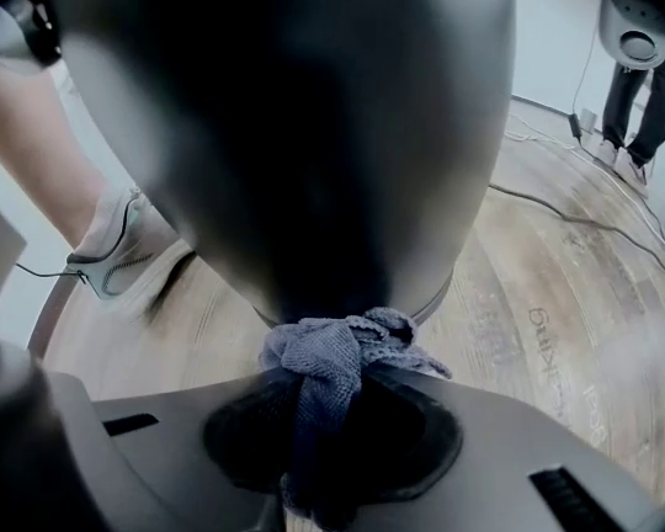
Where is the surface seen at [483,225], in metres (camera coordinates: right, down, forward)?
(0.175, -0.048, 0.179)

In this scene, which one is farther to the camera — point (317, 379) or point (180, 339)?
point (180, 339)

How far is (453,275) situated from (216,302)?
0.797 ft

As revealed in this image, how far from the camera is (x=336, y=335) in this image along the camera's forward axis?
0.084 meters

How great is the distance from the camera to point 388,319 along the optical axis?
0.097m

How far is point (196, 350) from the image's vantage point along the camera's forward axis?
151 mm

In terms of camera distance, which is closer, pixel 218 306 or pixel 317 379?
pixel 317 379

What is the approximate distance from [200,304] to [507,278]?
32.4 centimetres

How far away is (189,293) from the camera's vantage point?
0.663 ft

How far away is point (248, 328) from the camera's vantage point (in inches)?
6.26

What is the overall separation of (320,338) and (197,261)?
25.0 centimetres

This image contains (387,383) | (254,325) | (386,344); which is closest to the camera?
(387,383)

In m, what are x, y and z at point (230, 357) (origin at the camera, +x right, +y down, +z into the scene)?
(-0.090, 0.081, 0.143)

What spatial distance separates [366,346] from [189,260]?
0.941ft

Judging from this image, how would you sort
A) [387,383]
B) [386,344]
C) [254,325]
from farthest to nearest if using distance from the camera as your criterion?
[254,325]
[386,344]
[387,383]

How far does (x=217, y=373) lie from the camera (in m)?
0.134

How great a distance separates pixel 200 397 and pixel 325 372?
0.167ft

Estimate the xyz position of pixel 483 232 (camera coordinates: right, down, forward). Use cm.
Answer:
(16.9, -3.9, 17.3)

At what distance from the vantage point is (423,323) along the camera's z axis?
0.429 feet

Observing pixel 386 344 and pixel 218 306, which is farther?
pixel 218 306

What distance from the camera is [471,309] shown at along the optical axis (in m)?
0.128

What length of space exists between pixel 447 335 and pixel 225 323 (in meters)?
0.198

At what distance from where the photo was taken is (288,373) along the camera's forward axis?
8.0 cm
